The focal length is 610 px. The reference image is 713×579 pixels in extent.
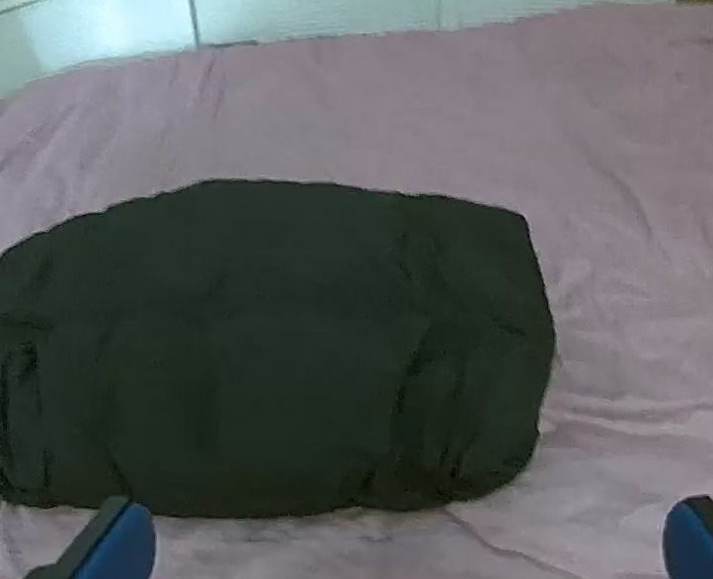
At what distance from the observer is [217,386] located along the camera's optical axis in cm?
50.8

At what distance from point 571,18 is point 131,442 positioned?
1.432 m

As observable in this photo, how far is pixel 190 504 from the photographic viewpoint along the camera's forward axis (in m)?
0.468

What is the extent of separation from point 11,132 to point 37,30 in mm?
466

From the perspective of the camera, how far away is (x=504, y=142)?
3.189ft

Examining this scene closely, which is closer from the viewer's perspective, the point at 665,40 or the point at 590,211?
the point at 590,211

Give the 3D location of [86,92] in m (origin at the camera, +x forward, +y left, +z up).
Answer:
(1.304, 0.653, 0.474)

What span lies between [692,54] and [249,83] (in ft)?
3.059

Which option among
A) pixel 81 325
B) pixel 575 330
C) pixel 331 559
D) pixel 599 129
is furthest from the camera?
pixel 599 129

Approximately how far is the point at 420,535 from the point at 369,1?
1.354 m

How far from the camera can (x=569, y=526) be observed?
18.42 inches

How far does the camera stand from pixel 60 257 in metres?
0.612

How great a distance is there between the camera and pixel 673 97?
1002 millimetres

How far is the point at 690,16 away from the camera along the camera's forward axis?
1.332 m

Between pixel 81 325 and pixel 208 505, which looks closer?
pixel 208 505

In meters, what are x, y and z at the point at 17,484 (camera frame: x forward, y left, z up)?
(0.477, 0.317, -0.173)

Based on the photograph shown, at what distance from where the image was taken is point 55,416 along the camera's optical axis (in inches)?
19.90

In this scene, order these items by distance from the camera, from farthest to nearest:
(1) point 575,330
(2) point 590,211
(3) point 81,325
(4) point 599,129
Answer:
(4) point 599,129 > (2) point 590,211 > (1) point 575,330 > (3) point 81,325

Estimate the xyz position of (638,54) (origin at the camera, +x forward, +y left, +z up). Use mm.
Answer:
(1105, -576, 500)

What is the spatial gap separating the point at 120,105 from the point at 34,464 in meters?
0.945

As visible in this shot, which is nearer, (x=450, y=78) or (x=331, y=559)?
(x=331, y=559)

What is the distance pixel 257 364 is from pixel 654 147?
0.773m

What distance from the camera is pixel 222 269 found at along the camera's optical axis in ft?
1.930
